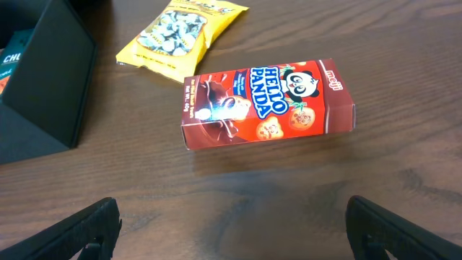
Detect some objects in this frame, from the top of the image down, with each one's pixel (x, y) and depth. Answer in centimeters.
- yellow snack bag: [172, 45], 28.0 cm
- red Hello Panda box: [311, 97], 19.0 cm
- black box: [42, 102], 21.5 cm

